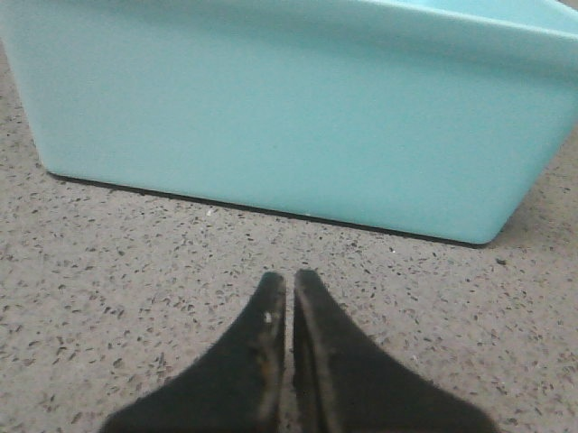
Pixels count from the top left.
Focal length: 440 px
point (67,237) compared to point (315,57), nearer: Point (315,57).
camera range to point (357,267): 7.9 inches.
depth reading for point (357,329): 3.2 inches.
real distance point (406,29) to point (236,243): 4.4 inches.
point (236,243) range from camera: 8.0 inches.
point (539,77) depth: 6.4 inches.
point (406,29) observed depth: 6.1 inches.
